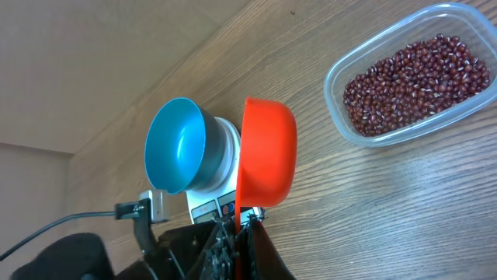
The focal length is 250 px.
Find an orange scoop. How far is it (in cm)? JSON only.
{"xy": [268, 150], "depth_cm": 9.1}
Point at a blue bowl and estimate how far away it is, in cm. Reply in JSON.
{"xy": [185, 143], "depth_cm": 49.8}
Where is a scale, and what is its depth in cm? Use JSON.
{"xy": [211, 199], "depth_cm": 45.8}
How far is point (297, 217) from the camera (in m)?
0.38
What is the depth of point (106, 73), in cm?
63.6
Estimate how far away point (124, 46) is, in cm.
57.3
